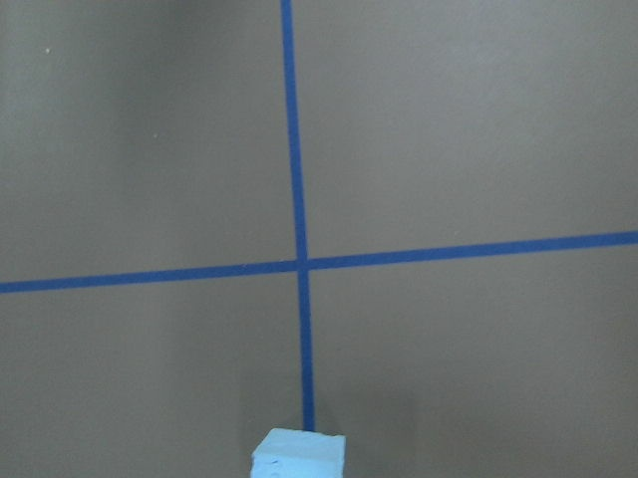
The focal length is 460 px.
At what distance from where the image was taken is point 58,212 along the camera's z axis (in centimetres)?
45.3

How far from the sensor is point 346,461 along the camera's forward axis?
39.6cm

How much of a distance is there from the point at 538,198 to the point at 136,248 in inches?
14.53

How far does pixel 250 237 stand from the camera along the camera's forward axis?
0.421 metres

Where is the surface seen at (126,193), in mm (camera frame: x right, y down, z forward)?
(-185, -42, 442)

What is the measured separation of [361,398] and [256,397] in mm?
97

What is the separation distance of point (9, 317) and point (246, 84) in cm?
33.7

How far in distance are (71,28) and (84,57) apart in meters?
0.036

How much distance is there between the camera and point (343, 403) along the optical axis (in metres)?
0.402

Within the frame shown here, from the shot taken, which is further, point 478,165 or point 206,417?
point 206,417

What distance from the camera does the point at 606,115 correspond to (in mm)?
387

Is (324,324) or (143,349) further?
(143,349)

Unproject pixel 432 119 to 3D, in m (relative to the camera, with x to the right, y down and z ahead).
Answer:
(0.099, -0.103, 0.404)

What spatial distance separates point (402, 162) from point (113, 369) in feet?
1.108

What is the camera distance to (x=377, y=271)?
16.10 inches

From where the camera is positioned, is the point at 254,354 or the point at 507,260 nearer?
the point at 507,260

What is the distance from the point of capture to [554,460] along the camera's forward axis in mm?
382

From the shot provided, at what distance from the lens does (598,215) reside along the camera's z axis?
15.18 inches

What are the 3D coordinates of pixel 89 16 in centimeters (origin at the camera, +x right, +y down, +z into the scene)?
(-23.1, -22.2, 46.0)

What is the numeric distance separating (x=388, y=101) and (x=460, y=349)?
22.8cm

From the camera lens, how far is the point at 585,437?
382 millimetres
